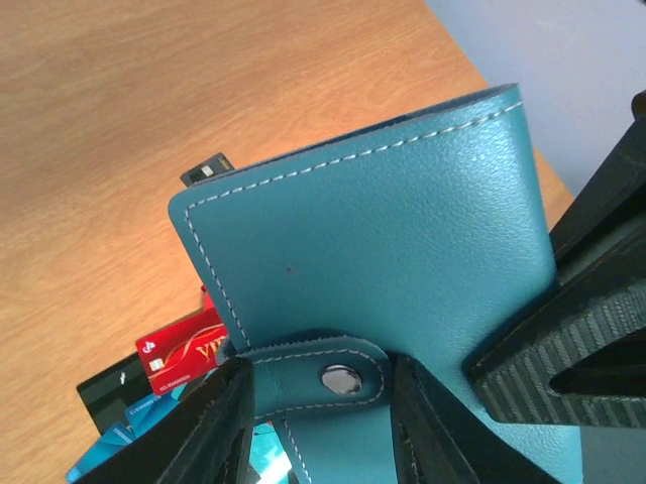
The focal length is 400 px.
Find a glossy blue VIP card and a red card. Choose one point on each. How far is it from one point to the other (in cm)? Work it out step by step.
Glossy blue VIP card: at (117, 436), depth ≈ 33.8 cm
Red card: at (178, 353), depth ≈ 36.7 cm
Gap in the image plane ≈ 7.6 cm
Depth gap = 36.7 - 33.8 = 2.9 cm
Straight-line distance = √(gap in the image plane² + depth gap²) = √(7.6² + 2.9²) = 8.1 cm
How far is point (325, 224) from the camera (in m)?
0.08
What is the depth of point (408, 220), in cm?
7.8
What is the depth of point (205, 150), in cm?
43.4
